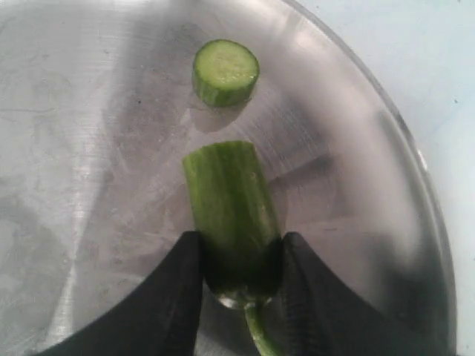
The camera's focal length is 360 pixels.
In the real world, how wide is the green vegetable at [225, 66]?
Around 2.6 cm.
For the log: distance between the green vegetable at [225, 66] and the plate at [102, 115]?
Around 5.1 cm.
